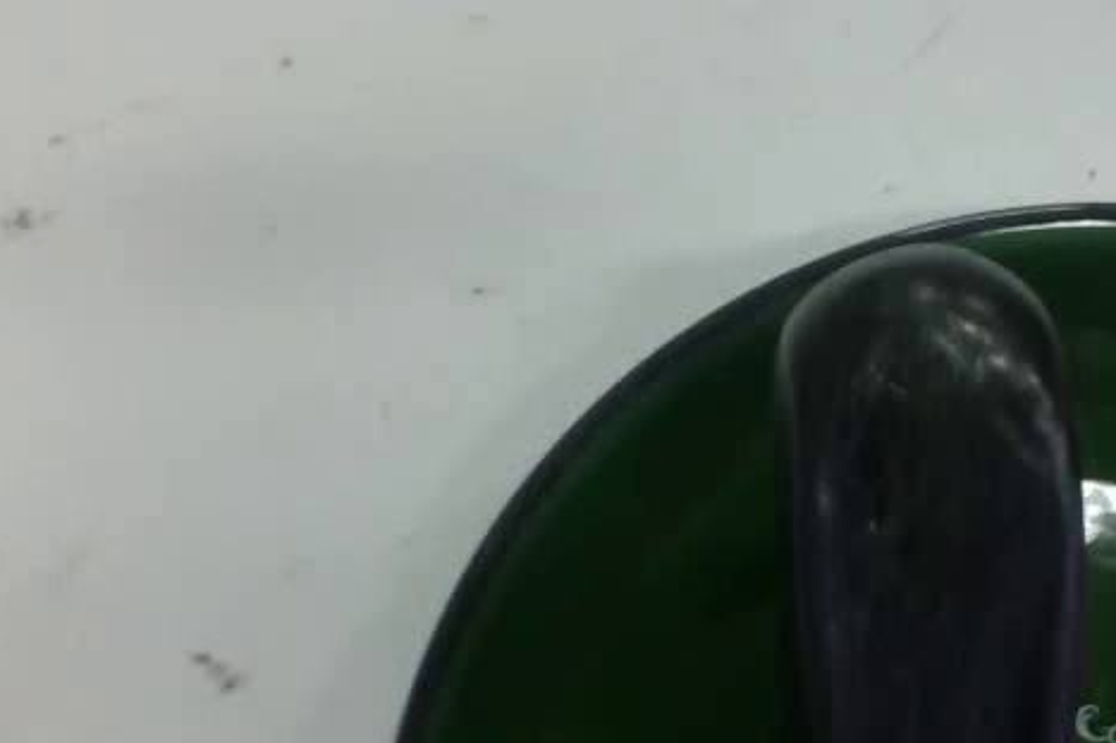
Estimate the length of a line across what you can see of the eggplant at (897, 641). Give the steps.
Actual size ~ 3.0 cm
Edges: (799, 649), (1078, 627)
Size in the image = sqrt((1078 - 799)**2 + (649 - 627)**2) = 280 px
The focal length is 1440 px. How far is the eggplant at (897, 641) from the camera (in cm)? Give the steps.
Depth = focal length * actual size / size in the image = 1440 * 3.0 / 280 = 15.4 cm
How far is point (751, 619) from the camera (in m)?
0.25
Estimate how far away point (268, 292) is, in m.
0.28
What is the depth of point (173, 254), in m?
0.29
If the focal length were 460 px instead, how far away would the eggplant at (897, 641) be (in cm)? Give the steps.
Depth = focal length * actual size / size in the image = 460 * 3.0 / 280 = 4.9 cm
